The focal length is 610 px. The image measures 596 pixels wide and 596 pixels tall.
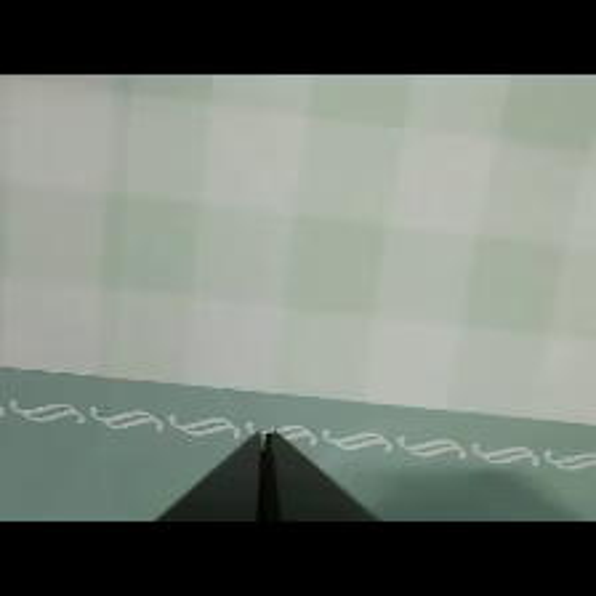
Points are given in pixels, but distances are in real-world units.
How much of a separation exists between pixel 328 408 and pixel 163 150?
0.143m

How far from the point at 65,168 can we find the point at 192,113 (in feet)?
0.200

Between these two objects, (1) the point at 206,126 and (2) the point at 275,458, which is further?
(1) the point at 206,126

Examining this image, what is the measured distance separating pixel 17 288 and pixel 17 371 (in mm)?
39

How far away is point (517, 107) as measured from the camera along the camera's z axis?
0.889 feet

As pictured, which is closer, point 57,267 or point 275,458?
point 275,458

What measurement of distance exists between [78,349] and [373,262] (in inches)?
5.68

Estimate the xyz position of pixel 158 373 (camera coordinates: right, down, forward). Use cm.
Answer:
(-4.8, 2.0, 29.1)

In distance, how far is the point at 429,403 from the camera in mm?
299

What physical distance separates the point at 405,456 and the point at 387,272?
9.3 centimetres

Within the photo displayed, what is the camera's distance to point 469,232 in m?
0.282

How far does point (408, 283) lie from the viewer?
286 mm

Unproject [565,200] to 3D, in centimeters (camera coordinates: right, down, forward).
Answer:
(14.1, -6.0, 28.1)

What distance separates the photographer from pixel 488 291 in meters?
0.289

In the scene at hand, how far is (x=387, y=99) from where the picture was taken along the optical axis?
0.878 ft

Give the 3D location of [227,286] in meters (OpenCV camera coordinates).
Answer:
(-0.015, -0.021, 0.283)

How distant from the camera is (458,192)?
10.95 inches

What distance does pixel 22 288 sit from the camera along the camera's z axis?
279 mm

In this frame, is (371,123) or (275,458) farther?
(371,123)

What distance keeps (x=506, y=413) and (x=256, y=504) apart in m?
0.188

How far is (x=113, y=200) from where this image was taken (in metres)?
0.272
